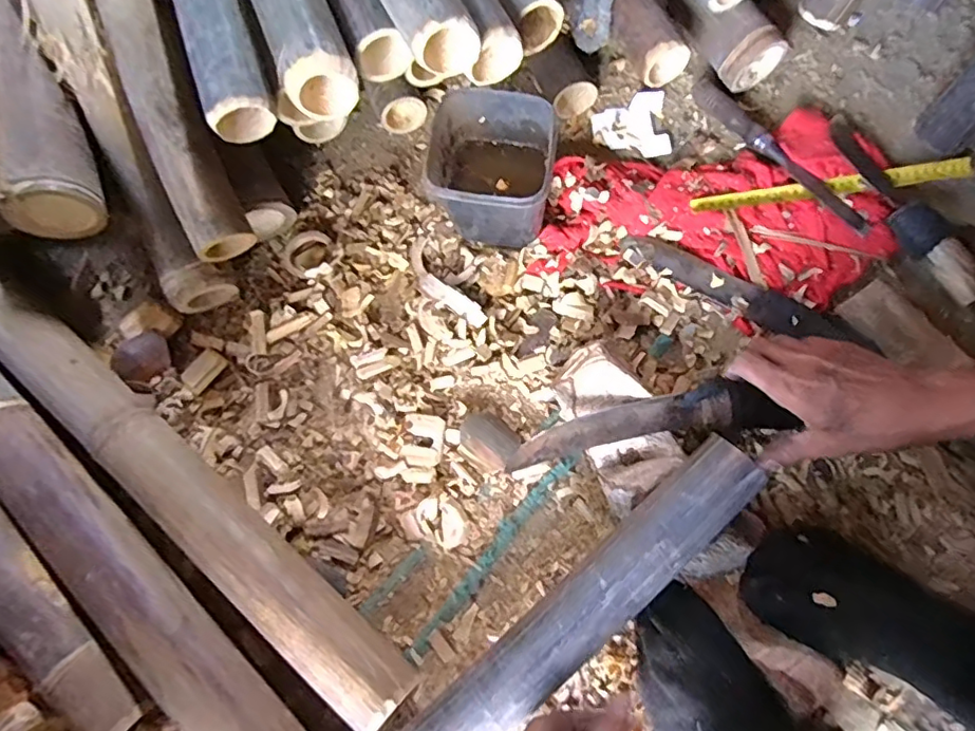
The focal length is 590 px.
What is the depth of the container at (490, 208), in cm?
59.3
